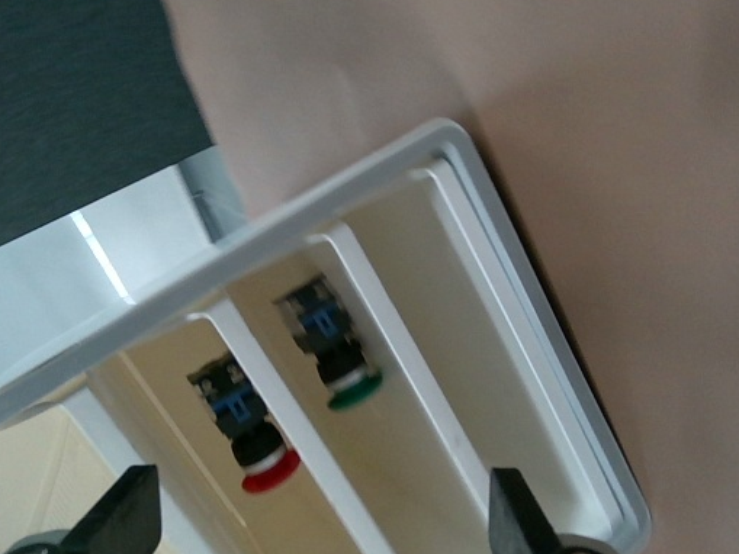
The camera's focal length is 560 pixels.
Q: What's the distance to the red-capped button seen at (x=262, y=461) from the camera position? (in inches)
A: 12.5
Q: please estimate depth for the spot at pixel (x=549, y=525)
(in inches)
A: 4.7
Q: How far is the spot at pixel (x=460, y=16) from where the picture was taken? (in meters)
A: 0.269
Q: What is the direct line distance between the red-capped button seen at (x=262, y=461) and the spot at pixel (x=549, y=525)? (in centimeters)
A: 22.8
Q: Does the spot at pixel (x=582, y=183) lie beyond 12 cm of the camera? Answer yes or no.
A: Yes.
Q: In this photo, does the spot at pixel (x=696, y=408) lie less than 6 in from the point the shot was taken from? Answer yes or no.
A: No.
